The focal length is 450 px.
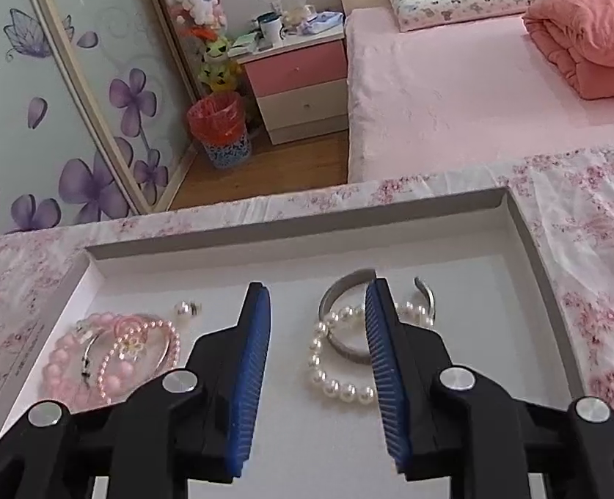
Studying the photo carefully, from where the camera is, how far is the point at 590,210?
0.27 m

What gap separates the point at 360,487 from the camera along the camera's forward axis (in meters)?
0.19

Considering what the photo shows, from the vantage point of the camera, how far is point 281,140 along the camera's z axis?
6.701 feet

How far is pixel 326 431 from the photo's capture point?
0.21 meters

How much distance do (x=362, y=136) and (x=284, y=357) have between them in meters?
0.86

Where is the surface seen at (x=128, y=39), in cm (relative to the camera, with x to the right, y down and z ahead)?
(-78.4, -87.9, 169.7)

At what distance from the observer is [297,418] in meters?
0.23

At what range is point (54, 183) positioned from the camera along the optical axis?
1289 mm

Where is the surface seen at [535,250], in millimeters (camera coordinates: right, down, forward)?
(121, 4, 220)

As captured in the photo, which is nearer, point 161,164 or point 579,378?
point 579,378

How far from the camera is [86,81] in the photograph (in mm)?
1397

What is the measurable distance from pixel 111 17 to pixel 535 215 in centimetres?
185.7

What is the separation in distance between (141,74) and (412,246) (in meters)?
1.85

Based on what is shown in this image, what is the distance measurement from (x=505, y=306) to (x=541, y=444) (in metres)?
0.18

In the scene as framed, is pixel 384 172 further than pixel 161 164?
No

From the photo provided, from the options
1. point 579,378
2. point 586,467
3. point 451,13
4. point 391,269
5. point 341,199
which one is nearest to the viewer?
point 586,467

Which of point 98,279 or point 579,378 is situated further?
point 98,279

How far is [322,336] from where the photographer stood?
0.25 meters

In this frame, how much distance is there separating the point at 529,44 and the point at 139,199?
60.09 inches

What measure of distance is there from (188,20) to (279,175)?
845 mm

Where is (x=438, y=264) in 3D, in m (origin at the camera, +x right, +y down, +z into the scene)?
(0.081, 0.011, 0.274)

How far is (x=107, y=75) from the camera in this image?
1553 millimetres

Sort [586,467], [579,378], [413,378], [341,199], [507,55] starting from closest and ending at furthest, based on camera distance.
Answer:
[586,467]
[413,378]
[579,378]
[341,199]
[507,55]
